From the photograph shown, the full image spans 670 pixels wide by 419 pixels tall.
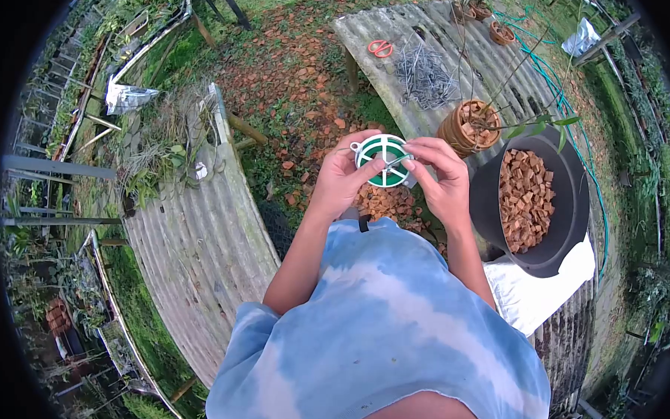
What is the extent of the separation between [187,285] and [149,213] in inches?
17.57

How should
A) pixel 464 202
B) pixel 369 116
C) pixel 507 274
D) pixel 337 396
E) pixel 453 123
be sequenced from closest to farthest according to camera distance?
pixel 337 396 → pixel 464 202 → pixel 453 123 → pixel 507 274 → pixel 369 116

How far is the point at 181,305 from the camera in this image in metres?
0.915

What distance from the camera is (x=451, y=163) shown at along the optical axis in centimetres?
27.9

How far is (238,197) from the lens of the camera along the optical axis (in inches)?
34.74

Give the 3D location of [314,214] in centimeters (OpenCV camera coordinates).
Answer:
(-3.1, 0.8, 35.1)

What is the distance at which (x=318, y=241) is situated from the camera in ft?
1.229

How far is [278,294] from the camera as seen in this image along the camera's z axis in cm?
38.5

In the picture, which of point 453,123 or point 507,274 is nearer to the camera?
point 453,123

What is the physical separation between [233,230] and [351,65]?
1.084 metres

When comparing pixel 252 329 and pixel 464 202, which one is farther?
pixel 464 202

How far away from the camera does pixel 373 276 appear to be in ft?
0.950

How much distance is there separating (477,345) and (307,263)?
0.282 m

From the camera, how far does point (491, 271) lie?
0.684m

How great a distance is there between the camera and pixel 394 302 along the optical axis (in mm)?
241

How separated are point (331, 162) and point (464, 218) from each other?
8.41 inches

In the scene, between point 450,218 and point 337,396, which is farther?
point 450,218

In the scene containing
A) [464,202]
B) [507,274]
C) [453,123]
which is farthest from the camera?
[507,274]

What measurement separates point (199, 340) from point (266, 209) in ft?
2.819

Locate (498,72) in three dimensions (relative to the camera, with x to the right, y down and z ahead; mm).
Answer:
(759, -670, 738)

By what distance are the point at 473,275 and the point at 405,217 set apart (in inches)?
42.26

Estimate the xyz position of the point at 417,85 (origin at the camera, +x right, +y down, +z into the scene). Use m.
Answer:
(0.310, -0.485, 0.760)

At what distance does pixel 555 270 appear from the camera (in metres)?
0.450
